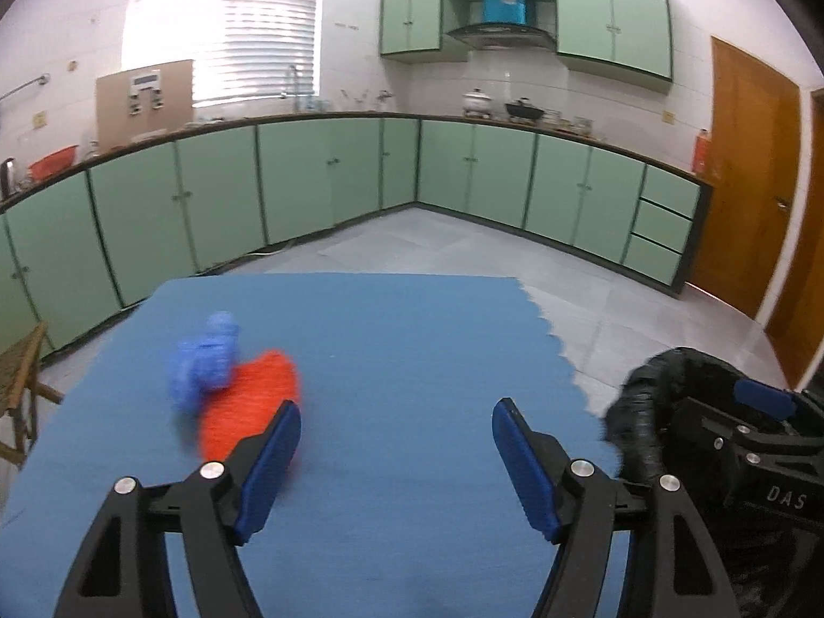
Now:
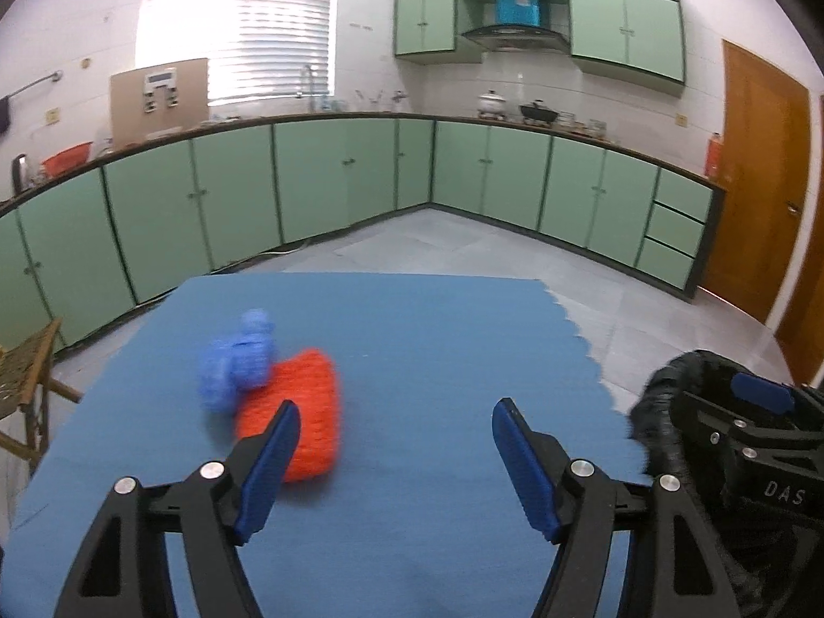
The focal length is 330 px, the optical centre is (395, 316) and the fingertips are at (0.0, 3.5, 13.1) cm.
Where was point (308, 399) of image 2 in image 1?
[267, 400]
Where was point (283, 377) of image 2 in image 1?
[245, 379]
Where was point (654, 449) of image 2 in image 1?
[628, 451]
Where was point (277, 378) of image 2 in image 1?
[239, 379]
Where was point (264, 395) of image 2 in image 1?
[226, 396]
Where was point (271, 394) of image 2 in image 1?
[233, 395]
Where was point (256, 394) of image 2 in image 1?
[219, 396]
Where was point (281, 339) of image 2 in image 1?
[247, 341]
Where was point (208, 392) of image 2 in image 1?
[175, 393]
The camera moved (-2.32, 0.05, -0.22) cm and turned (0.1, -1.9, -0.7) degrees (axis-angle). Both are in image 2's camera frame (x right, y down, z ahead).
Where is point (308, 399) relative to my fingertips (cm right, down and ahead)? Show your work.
Match in image 1: (267, 400)
Lens distortion: too large to triangulate
Depth ≈ 21.9 cm
Right of the camera ≈ -6.0 cm
Down from the camera ≈ 5.7 cm
Offset = (right, down, depth) − fingertips = (-6.0, 5.7, 21.9) − (0.0, 3.5, 13.1) = (-6.0, 2.2, 8.8) cm
Is that point where the fingertips would close? no
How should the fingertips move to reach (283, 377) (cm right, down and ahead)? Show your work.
Match in image 1: (245, 379)
Lens distortion: too large to triangulate
Depth ≈ 24.1 cm
Right of the camera ≈ -8.6 cm
Down from the camera ≈ 4.7 cm
Offset = (right, down, depth) − fingertips = (-8.6, 4.7, 24.1) − (0.0, 3.5, 13.1) = (-8.6, 1.2, 11.0) cm
Is that point where the fingertips would close? no
